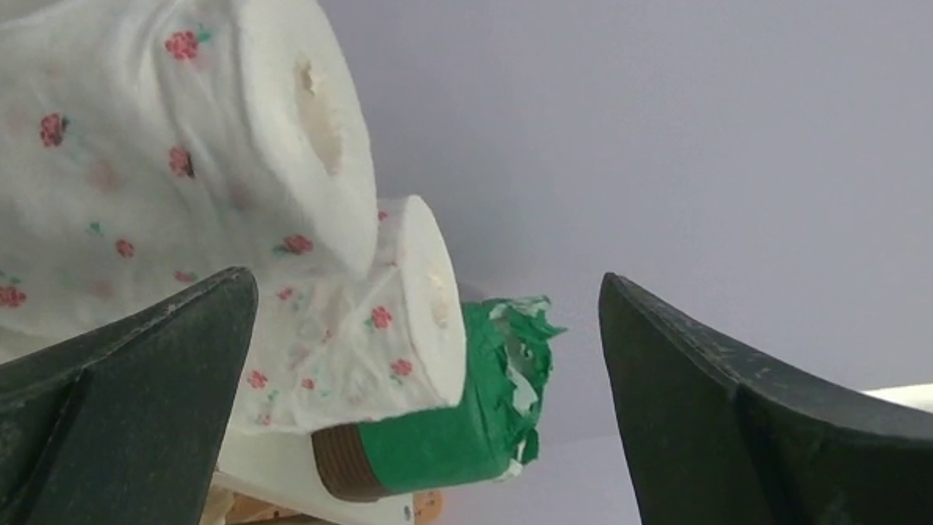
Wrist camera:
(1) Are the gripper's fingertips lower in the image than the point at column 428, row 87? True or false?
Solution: True.
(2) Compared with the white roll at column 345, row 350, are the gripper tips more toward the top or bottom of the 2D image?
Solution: Top.
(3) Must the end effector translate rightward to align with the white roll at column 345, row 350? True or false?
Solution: False.
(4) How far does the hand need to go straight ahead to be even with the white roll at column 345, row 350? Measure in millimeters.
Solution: Around 49 millimeters.
